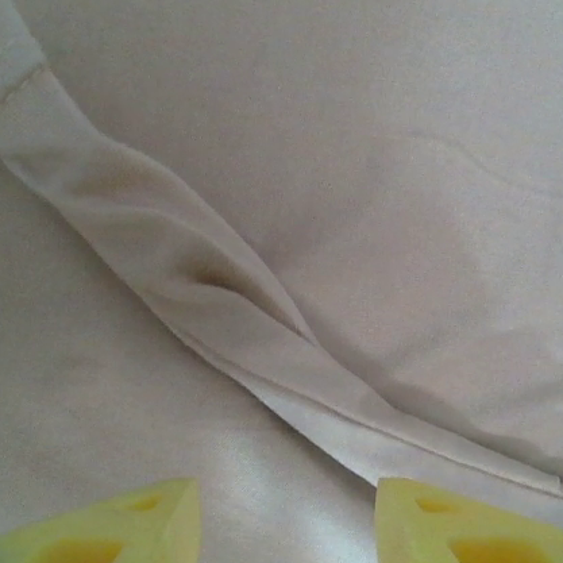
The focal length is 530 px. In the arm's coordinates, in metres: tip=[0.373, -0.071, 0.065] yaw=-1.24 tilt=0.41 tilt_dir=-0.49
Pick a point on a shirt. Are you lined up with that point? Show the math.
Shirt: pixel (448, 186)
Going straight down, the gripper lands at: (228, 411)
Gap right in the image ≈ 0.063 m
Gap up in the image ≈ 0.059 m
Image right, in the arm's axes = (cos(yaw), sin(yaw)) = (cos(-1.24), sin(-1.24)) = (0.325, -0.946)
Image up, in the arm's axes = (-sin(yaw), cos(yaw)) = (0.946, 0.325)
Move = gap right × image right + gap up × image up = 0.063 × (0.325, -0.946) + 0.059 × (0.946, 0.325) = (0.076, -0.040) m
Target = tip + move = (0.373, -0.071) + (0.076, -0.040) = (0.449, -0.111) m
Distance to move = √(0.076² + (-0.040)²) = 0.086 m
Lined up (within 0.02 m)? 0.086 ≥ 0.02, so no
